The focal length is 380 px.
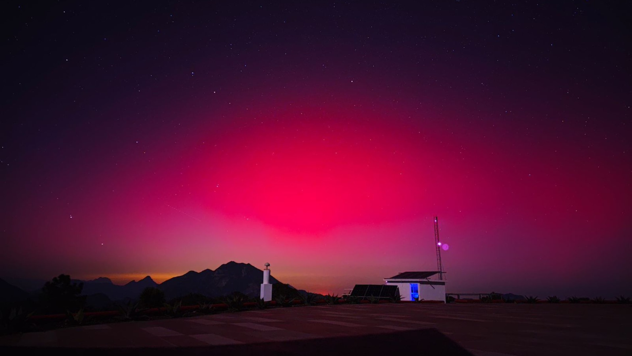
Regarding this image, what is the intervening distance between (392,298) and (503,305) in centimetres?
817

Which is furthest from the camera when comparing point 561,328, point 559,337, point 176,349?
point 561,328

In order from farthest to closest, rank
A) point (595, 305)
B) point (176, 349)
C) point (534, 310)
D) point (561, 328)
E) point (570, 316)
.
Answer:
point (595, 305) → point (534, 310) → point (570, 316) → point (561, 328) → point (176, 349)

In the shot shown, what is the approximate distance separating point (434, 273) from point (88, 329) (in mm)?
32968

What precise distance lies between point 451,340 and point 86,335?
872cm

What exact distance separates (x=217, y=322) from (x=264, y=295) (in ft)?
27.8

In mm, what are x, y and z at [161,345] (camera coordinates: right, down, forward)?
(-3148, 3409, 7723)

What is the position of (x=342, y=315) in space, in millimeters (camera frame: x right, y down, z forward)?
(1075, 5629, 15602)

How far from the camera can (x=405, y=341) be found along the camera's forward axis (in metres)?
8.40

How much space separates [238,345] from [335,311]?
11031 millimetres

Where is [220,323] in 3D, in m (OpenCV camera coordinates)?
(-3.07, 4.66, 12.20)

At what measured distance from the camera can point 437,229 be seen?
52281 millimetres

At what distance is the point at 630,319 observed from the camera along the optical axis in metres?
14.8

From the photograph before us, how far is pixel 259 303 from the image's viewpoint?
738 inches

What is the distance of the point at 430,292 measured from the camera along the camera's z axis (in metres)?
37.3

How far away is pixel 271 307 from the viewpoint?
65.9 ft

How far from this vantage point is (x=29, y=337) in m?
8.89

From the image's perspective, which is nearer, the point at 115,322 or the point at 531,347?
the point at 531,347

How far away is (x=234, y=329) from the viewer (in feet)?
34.8

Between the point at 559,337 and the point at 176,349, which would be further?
the point at 559,337

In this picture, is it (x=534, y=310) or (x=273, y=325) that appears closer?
(x=273, y=325)

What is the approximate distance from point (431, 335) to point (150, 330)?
7.52m

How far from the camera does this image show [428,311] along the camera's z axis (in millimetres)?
18203
